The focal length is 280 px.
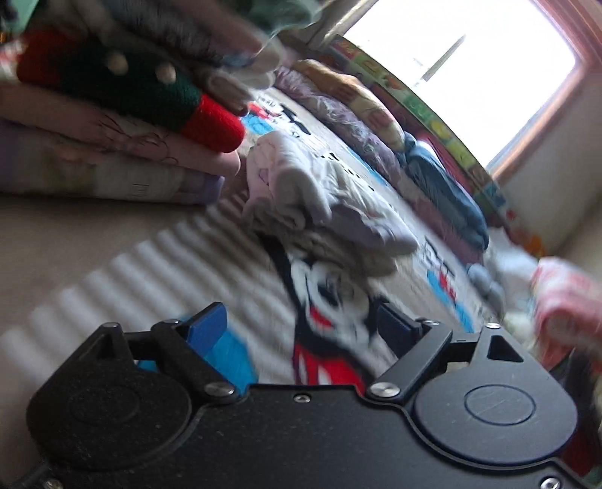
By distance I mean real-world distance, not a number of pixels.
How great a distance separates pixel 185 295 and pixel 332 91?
3.740ft

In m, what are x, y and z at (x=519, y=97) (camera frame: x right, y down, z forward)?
(1.352, -0.909, 1.174)

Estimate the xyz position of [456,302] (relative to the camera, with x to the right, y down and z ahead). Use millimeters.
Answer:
(366, 141, 585)

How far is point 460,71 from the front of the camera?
1.223 m

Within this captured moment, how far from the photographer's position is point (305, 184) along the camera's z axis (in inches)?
10.23

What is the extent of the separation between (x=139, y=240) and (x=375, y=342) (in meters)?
0.240

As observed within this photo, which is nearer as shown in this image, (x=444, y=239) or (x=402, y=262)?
(x=402, y=262)

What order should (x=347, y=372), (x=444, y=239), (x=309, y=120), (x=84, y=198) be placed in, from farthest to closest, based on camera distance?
1. (x=444, y=239)
2. (x=309, y=120)
3. (x=347, y=372)
4. (x=84, y=198)

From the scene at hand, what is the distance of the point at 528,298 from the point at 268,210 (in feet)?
4.075

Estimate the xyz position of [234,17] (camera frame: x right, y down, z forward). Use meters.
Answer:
(-0.047, -0.156, 0.142)

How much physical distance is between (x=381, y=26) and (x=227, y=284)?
1.699 metres

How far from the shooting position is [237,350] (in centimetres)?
17.1

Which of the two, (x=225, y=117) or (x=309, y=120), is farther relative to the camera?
(x=309, y=120)

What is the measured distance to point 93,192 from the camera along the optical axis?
0.156 m

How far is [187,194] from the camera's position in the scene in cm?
22.2

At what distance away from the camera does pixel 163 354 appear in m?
0.075

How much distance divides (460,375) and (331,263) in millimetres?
269

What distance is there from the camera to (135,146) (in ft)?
0.532

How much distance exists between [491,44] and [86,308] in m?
2.010

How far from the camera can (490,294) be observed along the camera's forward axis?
903 millimetres

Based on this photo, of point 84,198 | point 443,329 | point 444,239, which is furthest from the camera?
point 444,239

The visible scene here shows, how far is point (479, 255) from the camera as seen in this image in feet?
3.533

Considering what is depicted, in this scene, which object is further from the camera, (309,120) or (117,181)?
(309,120)
